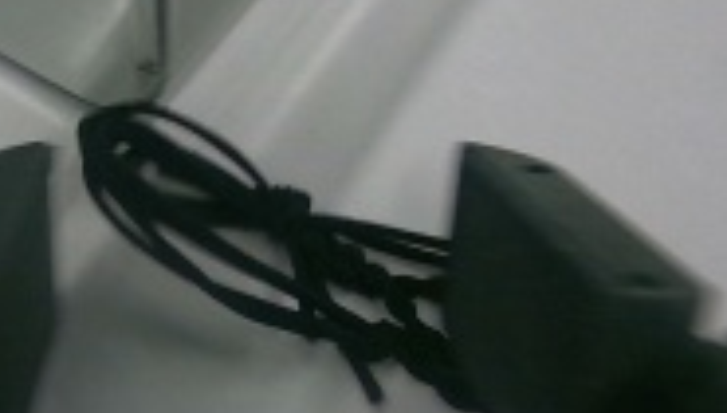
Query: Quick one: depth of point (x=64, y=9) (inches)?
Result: 4.8
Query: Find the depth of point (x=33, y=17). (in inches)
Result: 4.7
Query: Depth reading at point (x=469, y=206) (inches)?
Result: 3.7
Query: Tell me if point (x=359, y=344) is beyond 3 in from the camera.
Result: yes
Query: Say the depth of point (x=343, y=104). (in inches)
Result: 4.9
